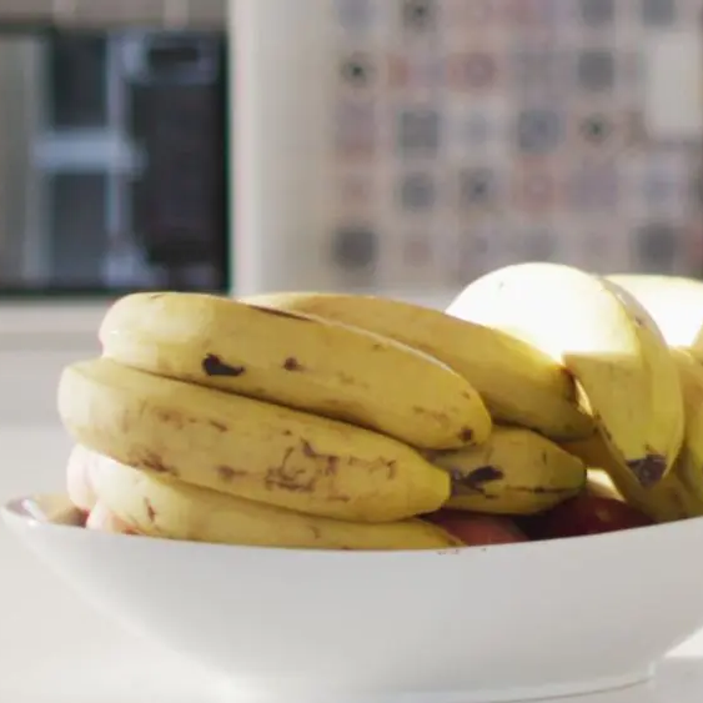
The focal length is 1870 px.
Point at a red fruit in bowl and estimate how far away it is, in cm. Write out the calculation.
Pixel: (586, 518)
Endpoints: (530, 525), (648, 517)
Size in pixels = √((648 - 530)² + (525 - 517)²) = 118 px
Real size ≈ 5.2 cm
Depth = focal length · real size / size in pixels = 1870 · 5.2 / 118 = 82.4 cm
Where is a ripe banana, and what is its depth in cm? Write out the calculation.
Pixel: (246, 445)
Endpoints: (59, 396), (445, 497)
Size in pixels = √((445 - 59)² + (497 - 396)²) = 399 px
Real size ≈ 15.6 cm
Depth = focal length · real size / size in pixels = 1870 · 15.6 / 399 = 73.1 cm
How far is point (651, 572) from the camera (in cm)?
75.3
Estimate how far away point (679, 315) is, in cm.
89.0
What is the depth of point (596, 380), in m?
0.773
